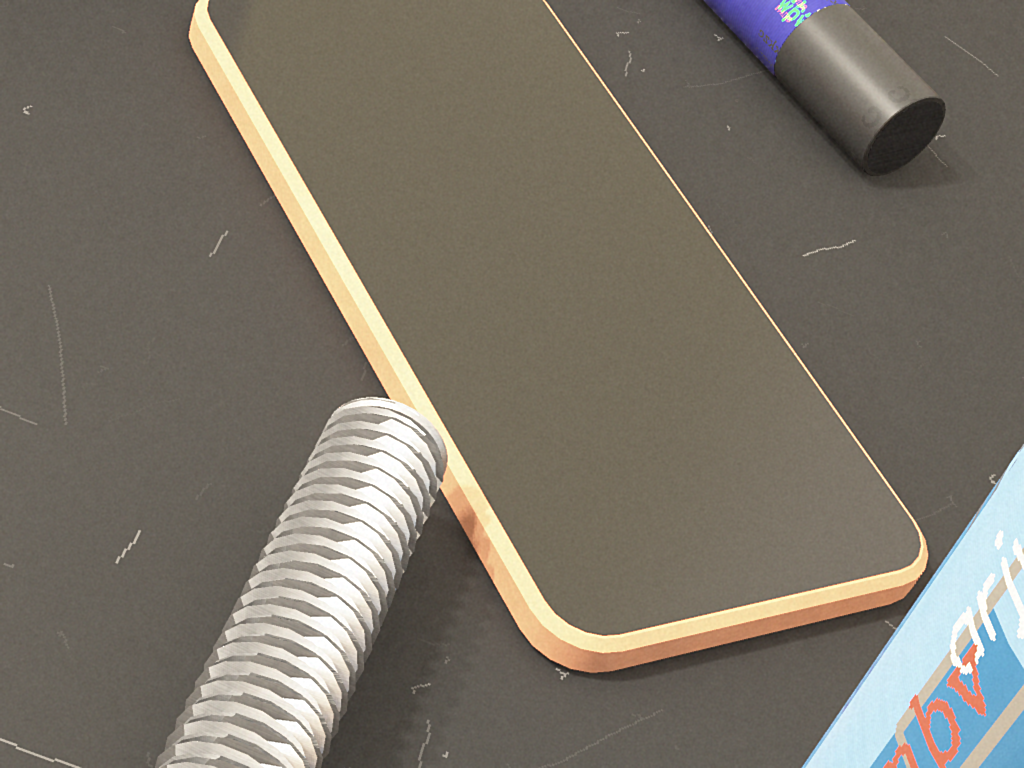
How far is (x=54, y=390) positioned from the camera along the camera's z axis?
1.121ft

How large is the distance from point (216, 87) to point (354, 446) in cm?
10.9

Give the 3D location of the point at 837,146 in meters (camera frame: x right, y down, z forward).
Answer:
(0.067, -0.049, 0.454)

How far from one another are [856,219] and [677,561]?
0.119 meters

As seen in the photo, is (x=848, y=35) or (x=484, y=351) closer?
(x=484, y=351)

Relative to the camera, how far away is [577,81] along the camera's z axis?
427mm

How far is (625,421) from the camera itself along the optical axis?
0.364 m

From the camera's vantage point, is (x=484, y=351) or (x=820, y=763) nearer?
(x=820, y=763)

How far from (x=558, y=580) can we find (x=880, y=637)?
0.059 metres

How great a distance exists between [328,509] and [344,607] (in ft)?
0.061

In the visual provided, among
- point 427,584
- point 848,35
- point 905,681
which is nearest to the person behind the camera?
point 905,681

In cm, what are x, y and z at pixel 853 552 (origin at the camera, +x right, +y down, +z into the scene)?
(5.6, 2.7, 35.9)

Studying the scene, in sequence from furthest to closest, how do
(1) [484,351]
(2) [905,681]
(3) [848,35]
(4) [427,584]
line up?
(3) [848,35]
(1) [484,351]
(4) [427,584]
(2) [905,681]

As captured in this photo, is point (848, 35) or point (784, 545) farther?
point (848, 35)

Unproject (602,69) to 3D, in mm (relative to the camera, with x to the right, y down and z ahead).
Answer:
(18, -64, 448)

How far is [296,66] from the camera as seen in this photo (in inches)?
15.89

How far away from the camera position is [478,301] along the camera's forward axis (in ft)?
1.226

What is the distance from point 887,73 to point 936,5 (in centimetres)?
7.4

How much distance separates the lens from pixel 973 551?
0.705 ft

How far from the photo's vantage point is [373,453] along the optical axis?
0.319 metres

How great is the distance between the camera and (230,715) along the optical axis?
28.1cm

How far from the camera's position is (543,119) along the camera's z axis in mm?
415

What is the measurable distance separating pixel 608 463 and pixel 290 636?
81 mm
